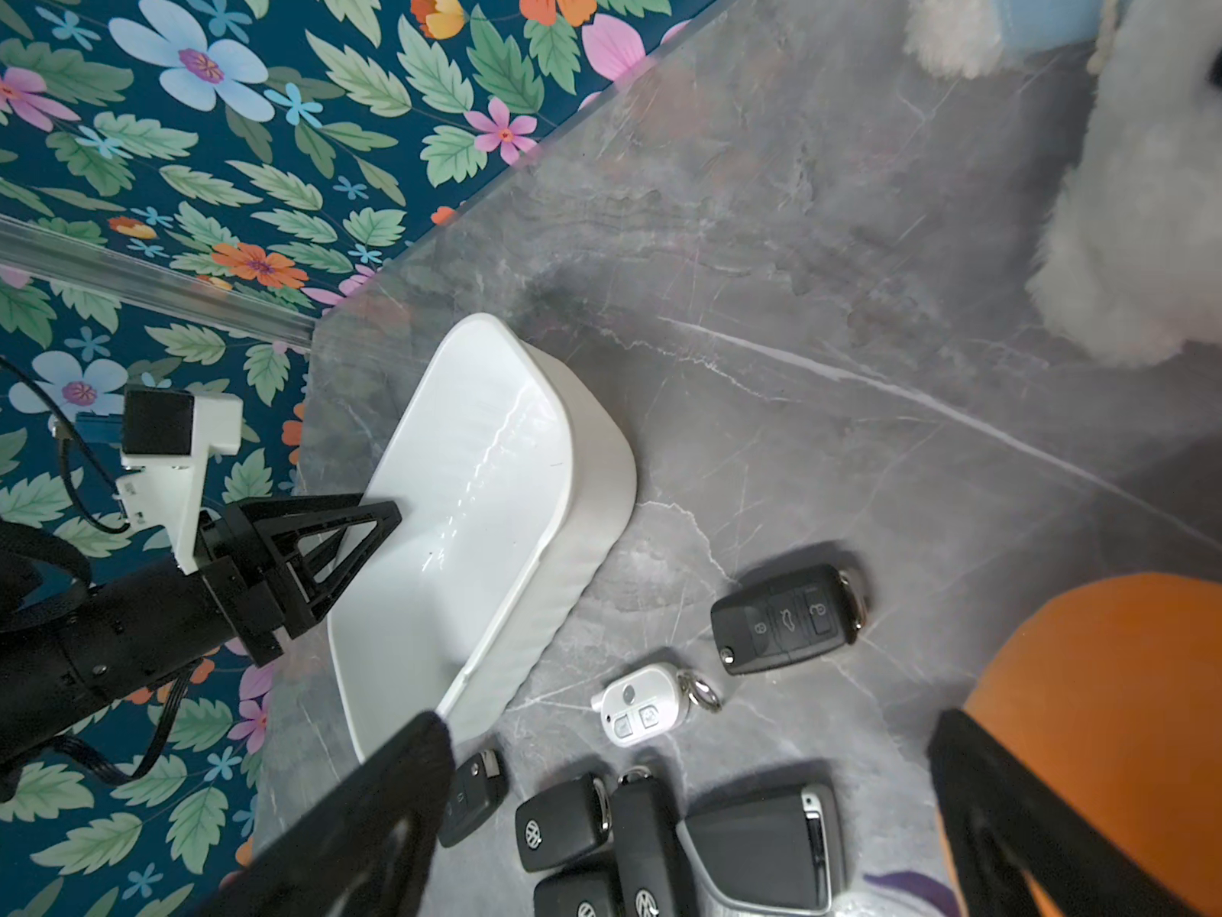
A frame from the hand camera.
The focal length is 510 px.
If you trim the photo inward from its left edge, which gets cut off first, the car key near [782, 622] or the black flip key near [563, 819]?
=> the black flip key
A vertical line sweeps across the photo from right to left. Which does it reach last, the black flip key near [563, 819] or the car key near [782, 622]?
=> the black flip key
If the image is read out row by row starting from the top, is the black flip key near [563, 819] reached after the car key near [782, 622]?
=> yes
